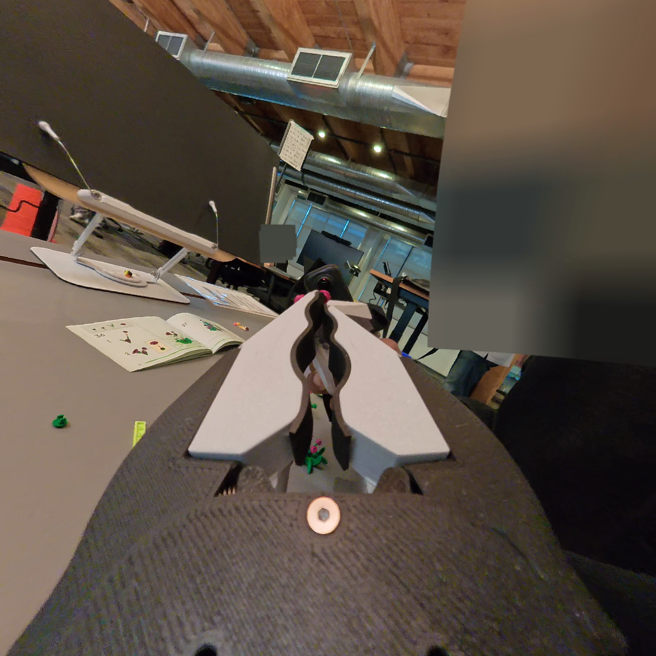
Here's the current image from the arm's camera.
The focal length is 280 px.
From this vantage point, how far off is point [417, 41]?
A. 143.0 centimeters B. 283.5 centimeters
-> B
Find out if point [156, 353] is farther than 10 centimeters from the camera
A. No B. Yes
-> B
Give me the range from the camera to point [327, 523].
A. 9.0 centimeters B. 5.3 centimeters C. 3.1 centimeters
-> B
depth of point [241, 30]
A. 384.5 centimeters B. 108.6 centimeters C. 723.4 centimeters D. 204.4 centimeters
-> A
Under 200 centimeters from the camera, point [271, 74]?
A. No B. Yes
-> A
